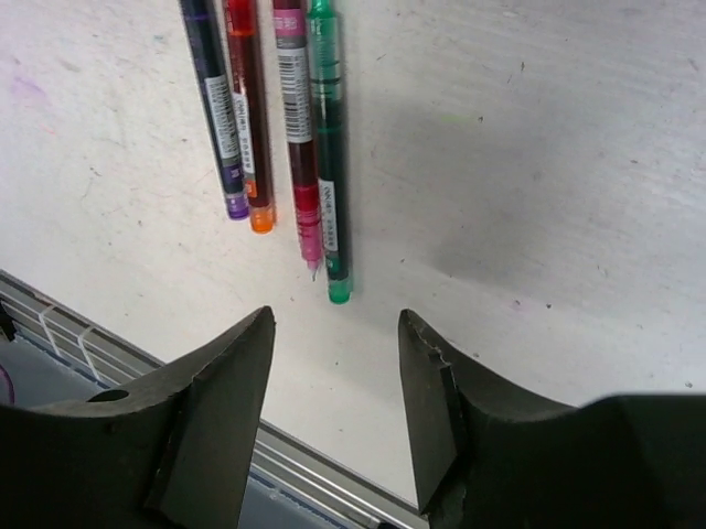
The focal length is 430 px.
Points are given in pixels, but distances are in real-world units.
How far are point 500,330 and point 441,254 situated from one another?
40 mm

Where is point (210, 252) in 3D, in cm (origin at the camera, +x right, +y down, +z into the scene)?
(-7.3, -0.9, 22.1)

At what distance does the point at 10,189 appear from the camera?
272mm

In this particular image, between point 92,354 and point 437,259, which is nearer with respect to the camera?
point 437,259

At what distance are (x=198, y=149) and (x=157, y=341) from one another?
0.18m

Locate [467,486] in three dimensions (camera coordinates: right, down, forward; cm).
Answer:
(1.8, 3.4, 6.7)

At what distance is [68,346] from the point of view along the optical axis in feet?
1.33

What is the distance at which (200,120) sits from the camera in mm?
173

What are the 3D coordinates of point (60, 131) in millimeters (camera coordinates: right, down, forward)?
(-148, -71, 216)

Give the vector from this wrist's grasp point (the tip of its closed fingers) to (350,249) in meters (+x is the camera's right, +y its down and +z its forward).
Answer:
(0.005, -0.025, 0.029)

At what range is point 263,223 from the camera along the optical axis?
180 millimetres

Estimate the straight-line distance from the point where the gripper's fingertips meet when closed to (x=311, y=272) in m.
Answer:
0.05

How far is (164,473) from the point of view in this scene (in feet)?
0.22

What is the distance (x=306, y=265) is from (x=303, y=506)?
27.4 cm

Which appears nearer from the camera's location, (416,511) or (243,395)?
(243,395)

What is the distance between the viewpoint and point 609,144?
4.59 inches

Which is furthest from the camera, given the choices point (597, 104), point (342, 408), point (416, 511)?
point (416, 511)

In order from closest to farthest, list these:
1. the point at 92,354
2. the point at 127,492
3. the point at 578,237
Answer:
1. the point at 127,492
2. the point at 578,237
3. the point at 92,354

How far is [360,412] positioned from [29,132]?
0.775 feet

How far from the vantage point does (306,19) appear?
0.13 meters

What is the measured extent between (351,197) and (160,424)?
0.11 metres

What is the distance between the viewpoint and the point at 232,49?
0.455 ft

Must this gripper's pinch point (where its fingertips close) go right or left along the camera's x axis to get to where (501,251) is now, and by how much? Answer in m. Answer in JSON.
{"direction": "right", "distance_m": 0.057}

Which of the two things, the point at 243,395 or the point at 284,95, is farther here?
the point at 284,95

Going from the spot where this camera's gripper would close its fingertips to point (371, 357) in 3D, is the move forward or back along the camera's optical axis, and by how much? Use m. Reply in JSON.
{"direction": "forward", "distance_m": 0.064}

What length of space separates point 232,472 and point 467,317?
0.11 meters

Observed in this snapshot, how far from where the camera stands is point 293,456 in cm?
33.1
